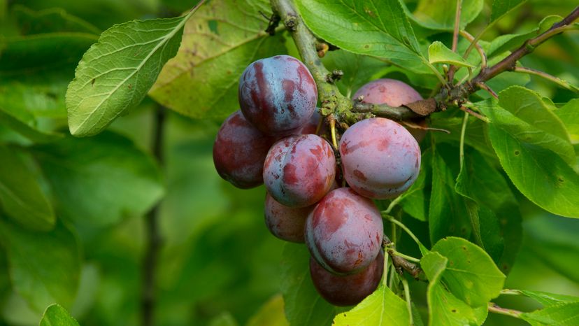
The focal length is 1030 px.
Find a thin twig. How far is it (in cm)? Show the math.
Location: (462, 138)
Endpoints: (461, 168), (466, 112)
Apparent size = sqrt((466 - 461)^2 + (168 - 112)^2) = 56 px
True size ≈ 2.8 cm
Depth = focal length * true size / apparent size = 1030 * 2.8 / 56 = 51.5 cm
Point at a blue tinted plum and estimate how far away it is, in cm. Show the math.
Location: (344, 231)
Endpoints: (341, 273), (347, 188)
Apparent size = sqrt((347 - 341)^2 + (273 - 188)^2) = 85 px
True size ≈ 3.8 cm
Depth = focal length * true size / apparent size = 1030 * 3.8 / 85 = 46.0 cm
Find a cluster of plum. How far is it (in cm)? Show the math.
Location: (314, 173)
Endpoints: (257, 61), (379, 282)
Apparent size = sqrt((379 - 257)^2 + (282 - 61)^2) = 252 px
True size ≈ 11.3 cm
Depth = focal length * true size / apparent size = 1030 * 11.3 / 252 = 46.2 cm
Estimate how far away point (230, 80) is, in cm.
59.1
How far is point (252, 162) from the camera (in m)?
0.490
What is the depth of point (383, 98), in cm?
50.1
